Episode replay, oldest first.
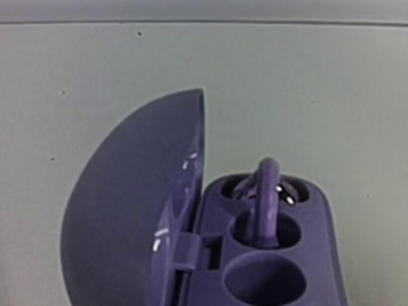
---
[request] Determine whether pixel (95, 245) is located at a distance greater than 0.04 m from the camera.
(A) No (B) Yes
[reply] B
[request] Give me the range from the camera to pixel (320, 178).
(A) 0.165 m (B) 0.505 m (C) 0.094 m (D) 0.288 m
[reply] B
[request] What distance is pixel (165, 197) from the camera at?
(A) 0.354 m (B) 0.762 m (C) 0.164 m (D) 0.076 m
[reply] D
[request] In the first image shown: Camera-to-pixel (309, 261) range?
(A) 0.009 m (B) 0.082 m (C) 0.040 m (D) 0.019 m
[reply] B
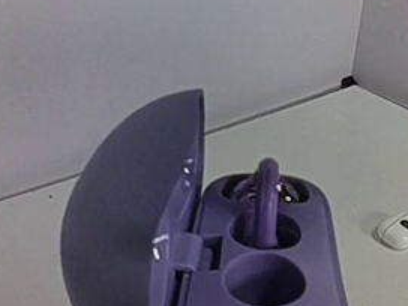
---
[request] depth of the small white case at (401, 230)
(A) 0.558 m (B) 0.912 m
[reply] A
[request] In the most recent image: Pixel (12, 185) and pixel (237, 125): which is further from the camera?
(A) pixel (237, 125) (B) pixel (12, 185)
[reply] A
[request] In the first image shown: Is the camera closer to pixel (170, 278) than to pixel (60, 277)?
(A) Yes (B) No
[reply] A
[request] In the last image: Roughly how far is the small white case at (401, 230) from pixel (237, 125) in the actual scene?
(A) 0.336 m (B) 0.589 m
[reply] A
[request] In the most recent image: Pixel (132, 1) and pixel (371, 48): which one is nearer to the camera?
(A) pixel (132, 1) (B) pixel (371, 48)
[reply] A
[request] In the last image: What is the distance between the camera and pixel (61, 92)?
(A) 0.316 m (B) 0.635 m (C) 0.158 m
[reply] B
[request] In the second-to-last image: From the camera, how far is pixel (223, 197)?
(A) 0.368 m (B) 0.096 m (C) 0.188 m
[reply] B
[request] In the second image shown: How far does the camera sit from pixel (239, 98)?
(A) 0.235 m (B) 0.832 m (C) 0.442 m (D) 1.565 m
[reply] B
